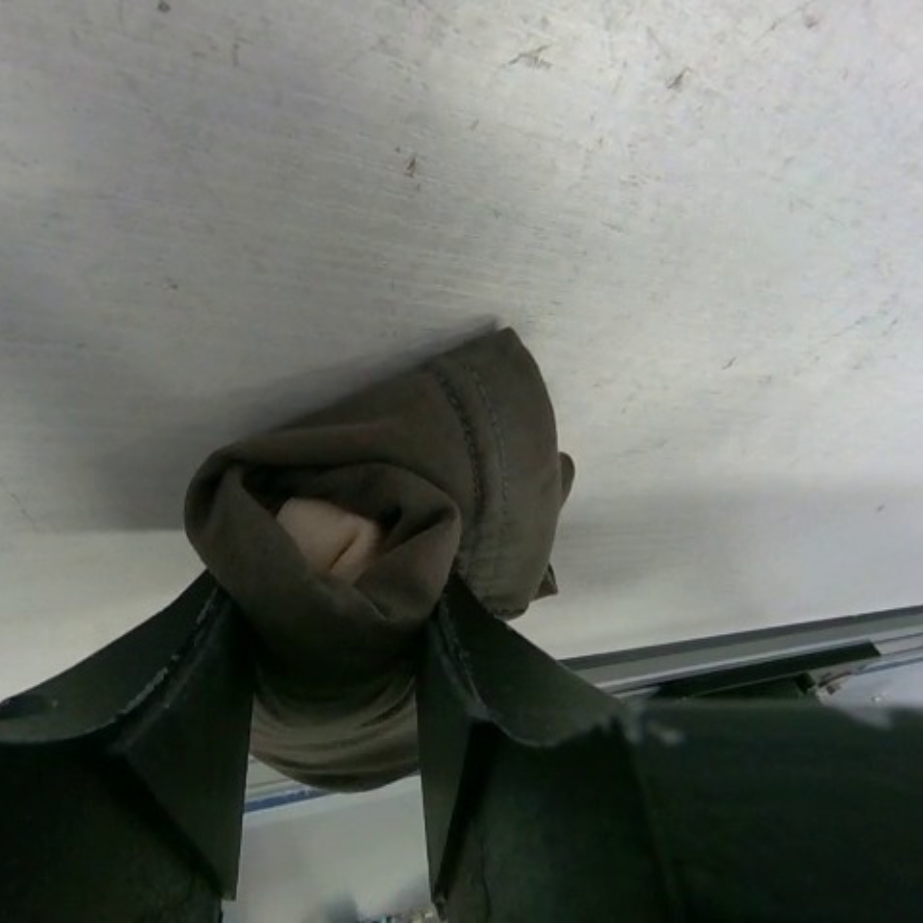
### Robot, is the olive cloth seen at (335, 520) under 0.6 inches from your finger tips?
No

